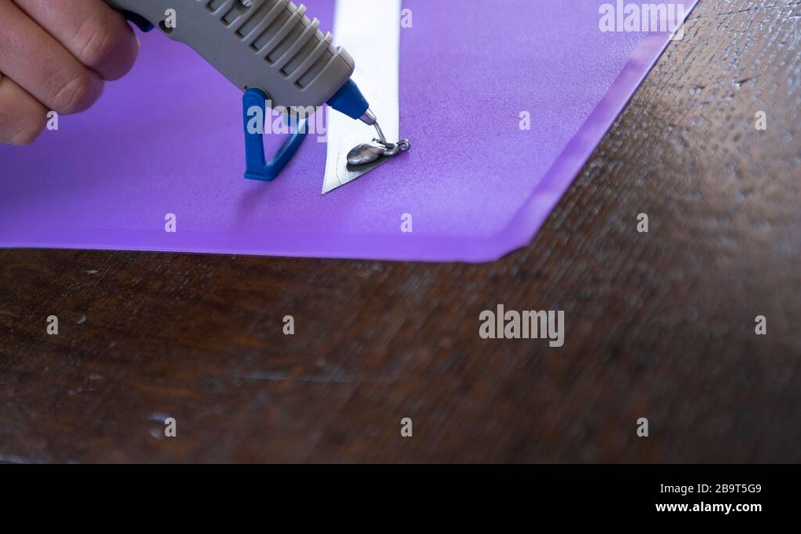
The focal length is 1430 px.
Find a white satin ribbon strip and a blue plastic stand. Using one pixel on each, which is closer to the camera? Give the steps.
White satin ribbon strip: pixel (367, 9), depth: about 54.1 cm
Blue plastic stand: pixel (259, 141), depth: about 45.2 cm
Comparison: 45.2 < 54.1
Closer: blue plastic stand
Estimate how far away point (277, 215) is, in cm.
43.8
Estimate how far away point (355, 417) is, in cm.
36.3
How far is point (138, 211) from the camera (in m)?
0.46
